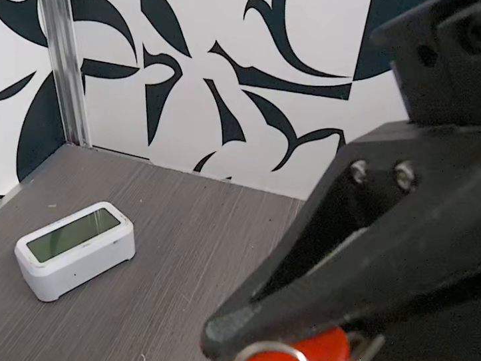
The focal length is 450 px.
Which way, right or left, should the robot turn its wrist to bring the white digital clock to the middle of the picture? Return JSON.
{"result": "left"}
Should someone behind the camera, looking the same way, grab the white digital clock with their right or left hand to avoid reaching across their body? Return JSON.
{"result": "left"}
